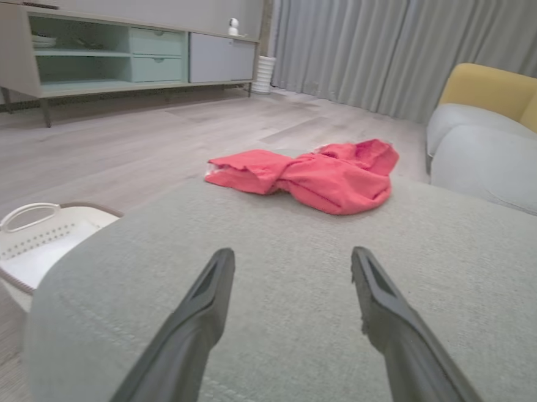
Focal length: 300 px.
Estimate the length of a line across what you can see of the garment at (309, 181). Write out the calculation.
Physical size ≈ 21.0 cm
Opposite edges: (231, 188), (390, 174)
Size in pixels = √((390 − 231)² + (188 − 174)²) = 160 px
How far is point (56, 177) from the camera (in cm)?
104.2
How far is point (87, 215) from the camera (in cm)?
66.1
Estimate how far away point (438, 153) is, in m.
1.481
